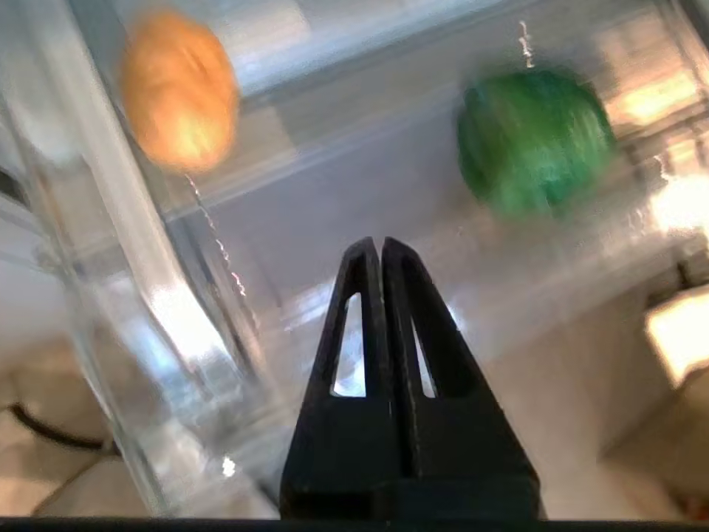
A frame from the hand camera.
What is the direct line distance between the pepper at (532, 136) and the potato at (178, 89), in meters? 0.198 m
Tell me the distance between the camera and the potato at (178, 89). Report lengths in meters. 0.263 m
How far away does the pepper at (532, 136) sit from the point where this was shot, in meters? 0.260 m
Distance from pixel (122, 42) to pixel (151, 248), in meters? 0.126 m
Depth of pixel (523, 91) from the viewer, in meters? 0.268 m
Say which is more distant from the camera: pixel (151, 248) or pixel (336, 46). Pixel (336, 46)
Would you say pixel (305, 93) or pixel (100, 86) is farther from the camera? Pixel (305, 93)
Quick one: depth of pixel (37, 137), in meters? 0.245 m
